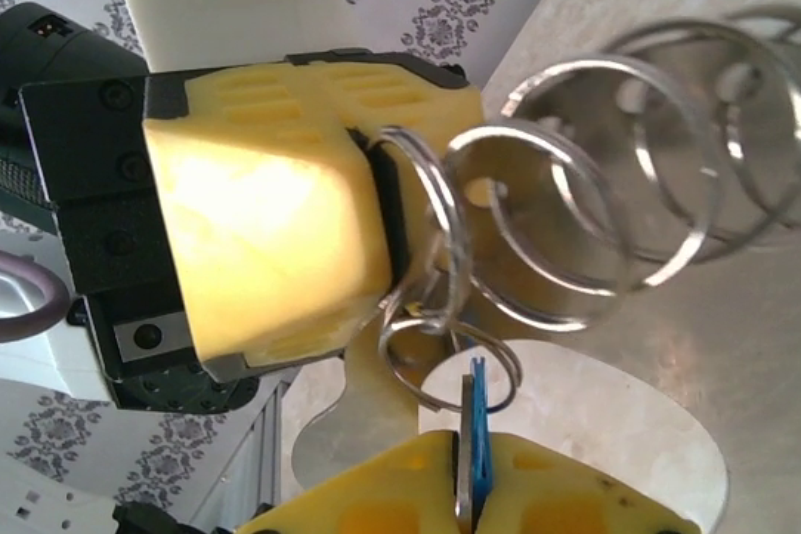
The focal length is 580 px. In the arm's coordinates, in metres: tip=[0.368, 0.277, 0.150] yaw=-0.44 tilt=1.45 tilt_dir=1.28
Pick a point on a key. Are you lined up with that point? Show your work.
Key: pixel (479, 426)
Going straight down, the gripper lands at: (472, 467)
Gap right in the picture ≈ 0.009 m
Gap up in the picture ≈ 0.000 m
Picture right, in the arm's axes = (cos(yaw), sin(yaw)) = (cos(-0.44), sin(-0.44)) = (0.905, -0.426)
Picture up, in the arm's axes = (-sin(yaw), cos(yaw)) = (0.426, 0.905)
Move = gap right × picture right + gap up × picture up = 0.009 × (0.905, -0.426) + 0.000 × (0.426, 0.905) = (0.008, -0.004) m
New position = tip + move = (0.368, 0.277) + (0.008, -0.004) = (0.376, 0.273) m
Distance to move = √(0.008² + (-0.004)²) = 0.009 m
Lined up (within 0.02 m)? 0.009 < 0.02, so yes
